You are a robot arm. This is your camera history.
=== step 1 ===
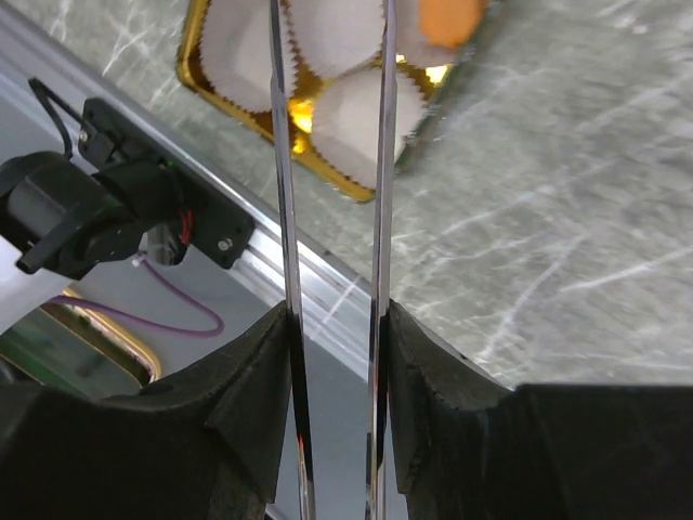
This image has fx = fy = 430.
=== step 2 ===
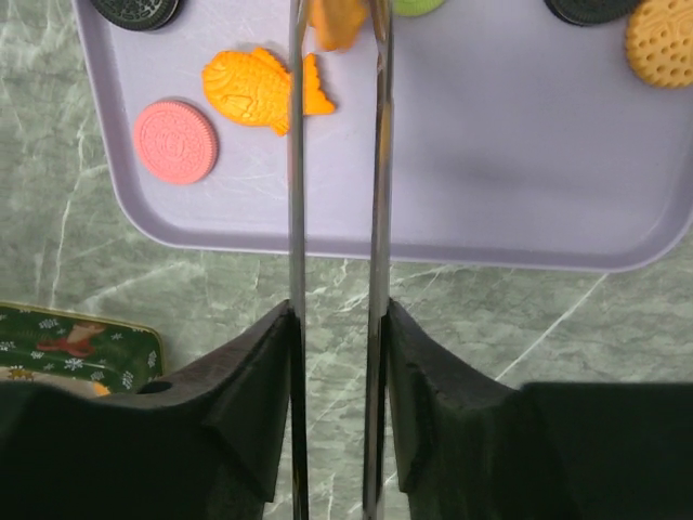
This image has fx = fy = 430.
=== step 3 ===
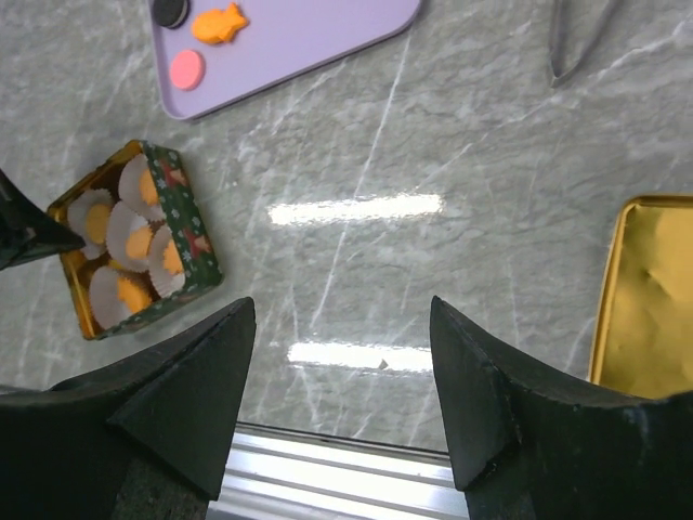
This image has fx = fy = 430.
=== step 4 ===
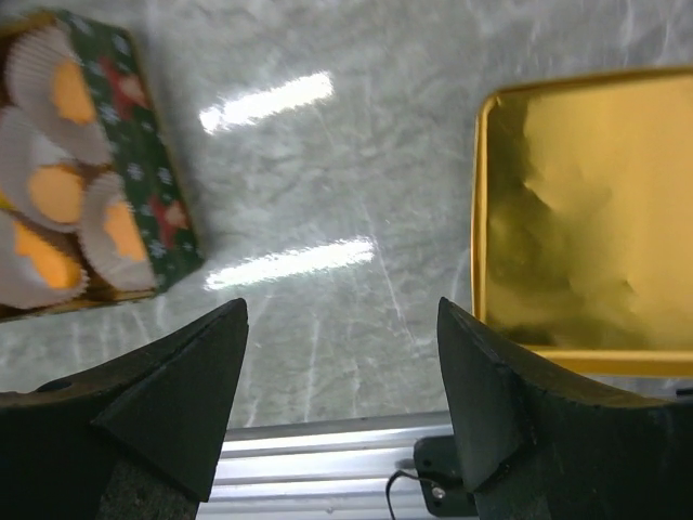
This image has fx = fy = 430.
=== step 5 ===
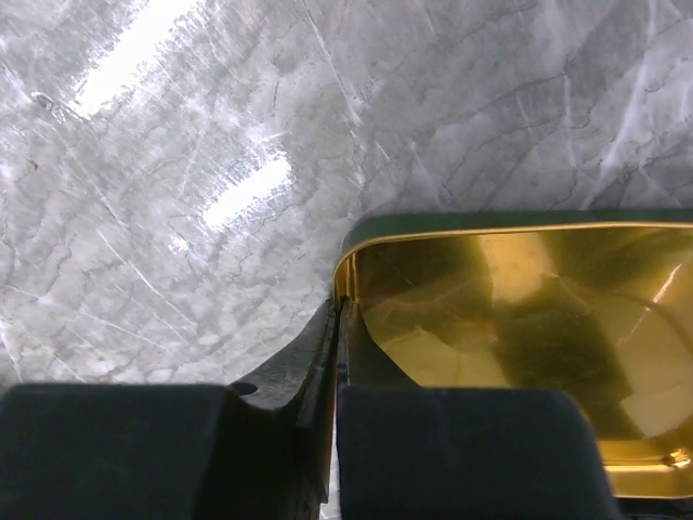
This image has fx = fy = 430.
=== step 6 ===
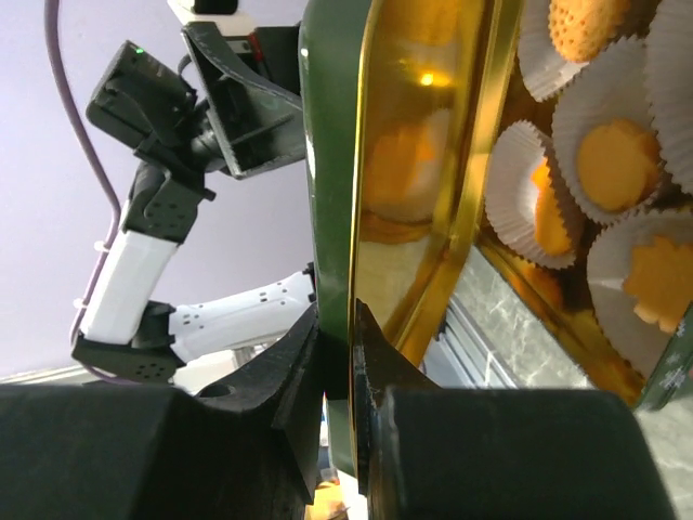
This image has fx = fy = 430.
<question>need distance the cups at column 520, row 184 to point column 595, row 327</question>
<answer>Around 4.3 inches.</answer>
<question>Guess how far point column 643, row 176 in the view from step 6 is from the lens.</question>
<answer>It's 7.3 inches away.</answer>
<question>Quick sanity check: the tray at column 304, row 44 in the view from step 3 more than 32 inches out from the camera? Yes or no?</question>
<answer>No.</answer>
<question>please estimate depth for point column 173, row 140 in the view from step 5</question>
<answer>Roughly 4.4 inches from the viewpoint.</answer>
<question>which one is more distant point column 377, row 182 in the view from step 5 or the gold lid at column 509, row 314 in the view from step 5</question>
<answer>The farther one is the gold lid at column 509, row 314 in the view from step 5.</answer>
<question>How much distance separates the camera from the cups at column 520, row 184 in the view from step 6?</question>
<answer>The depth is 11.3 inches.</answer>
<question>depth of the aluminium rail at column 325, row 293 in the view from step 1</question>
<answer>It's about 15.9 inches away.</answer>
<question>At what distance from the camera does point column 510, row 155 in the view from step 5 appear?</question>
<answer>Somewhere near 4.3 inches.</answer>
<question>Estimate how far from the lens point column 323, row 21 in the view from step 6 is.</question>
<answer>3.2 inches from the camera.</answer>
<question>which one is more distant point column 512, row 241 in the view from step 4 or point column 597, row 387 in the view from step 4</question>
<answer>My answer is point column 512, row 241 in the view from step 4.</answer>
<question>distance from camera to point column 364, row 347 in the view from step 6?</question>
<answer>3.9 inches from the camera.</answer>
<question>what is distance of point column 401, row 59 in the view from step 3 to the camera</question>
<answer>Estimated at 15.1 inches.</answer>
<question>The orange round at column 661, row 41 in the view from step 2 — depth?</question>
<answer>Estimated at 7.1 inches.</answer>
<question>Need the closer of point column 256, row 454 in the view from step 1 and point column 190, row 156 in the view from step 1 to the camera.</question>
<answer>Point column 256, row 454 in the view from step 1 is in front.</answer>
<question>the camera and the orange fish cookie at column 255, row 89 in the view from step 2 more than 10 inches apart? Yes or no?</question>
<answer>No.</answer>
